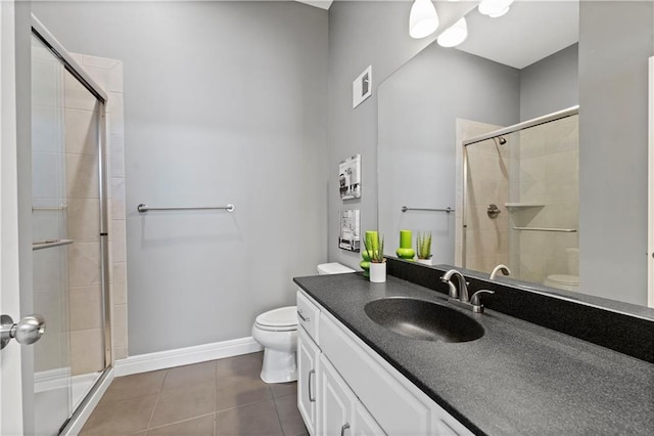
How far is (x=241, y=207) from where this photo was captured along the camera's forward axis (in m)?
2.29

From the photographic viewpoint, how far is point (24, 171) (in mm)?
578

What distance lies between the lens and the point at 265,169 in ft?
7.72

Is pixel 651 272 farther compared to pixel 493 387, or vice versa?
pixel 651 272

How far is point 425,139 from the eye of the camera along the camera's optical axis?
4.64 feet

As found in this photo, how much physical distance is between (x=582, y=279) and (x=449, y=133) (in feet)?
2.42

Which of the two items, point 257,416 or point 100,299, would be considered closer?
point 257,416

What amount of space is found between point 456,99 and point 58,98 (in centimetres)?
203

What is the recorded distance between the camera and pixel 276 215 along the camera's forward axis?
240 centimetres

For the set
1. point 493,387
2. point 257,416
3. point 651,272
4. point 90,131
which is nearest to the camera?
point 493,387

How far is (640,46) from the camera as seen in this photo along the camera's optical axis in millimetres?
685

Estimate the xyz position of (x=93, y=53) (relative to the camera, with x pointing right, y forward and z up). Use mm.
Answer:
(-1566, 1942, 1100)

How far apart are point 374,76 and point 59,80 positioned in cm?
176

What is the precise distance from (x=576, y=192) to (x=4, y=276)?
1311mm

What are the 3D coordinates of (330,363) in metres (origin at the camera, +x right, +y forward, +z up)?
(0.01, 1.10, -0.55)

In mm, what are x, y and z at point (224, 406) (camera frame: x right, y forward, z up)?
(-593, 1674, -1089)

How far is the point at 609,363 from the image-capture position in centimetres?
66

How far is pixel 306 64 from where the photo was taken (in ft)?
8.11

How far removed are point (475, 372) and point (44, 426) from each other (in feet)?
6.01

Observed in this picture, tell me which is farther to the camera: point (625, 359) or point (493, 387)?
point (625, 359)

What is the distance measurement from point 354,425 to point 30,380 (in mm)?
820

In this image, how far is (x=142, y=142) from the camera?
203cm

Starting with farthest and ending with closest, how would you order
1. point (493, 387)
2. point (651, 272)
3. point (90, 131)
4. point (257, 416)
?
point (90, 131), point (257, 416), point (651, 272), point (493, 387)
